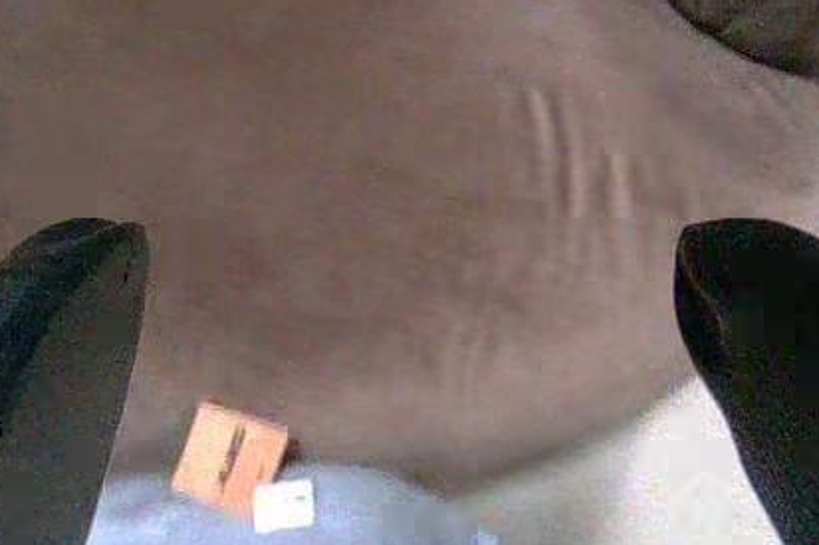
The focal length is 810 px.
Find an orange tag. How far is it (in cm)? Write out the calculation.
Pixel: (234, 452)
Edges: (187, 445), (274, 476)
Size in pixels = √((274 − 187)² + (476 − 445)²) = 92 px
Actual size ≈ 4.7 cm
Depth = focal length × actual size ÷ size in pixels = 810 × 4.7 ÷ 92 = 41.4 cm
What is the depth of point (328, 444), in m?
0.40
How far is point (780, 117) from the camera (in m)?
0.51
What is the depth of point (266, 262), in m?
0.42
